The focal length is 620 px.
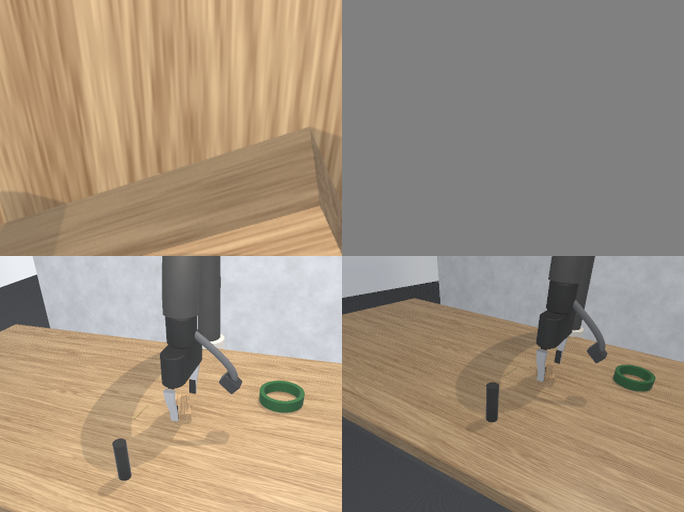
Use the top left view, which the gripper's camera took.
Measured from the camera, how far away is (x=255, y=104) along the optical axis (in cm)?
10.9

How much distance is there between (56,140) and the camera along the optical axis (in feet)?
0.39

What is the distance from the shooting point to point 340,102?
0.353ft

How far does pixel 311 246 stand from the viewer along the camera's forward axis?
0.328 ft

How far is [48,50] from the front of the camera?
4.21 inches

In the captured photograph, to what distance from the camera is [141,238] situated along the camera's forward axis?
0.11 metres

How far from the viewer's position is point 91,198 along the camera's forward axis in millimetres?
125

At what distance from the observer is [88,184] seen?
0.12 m
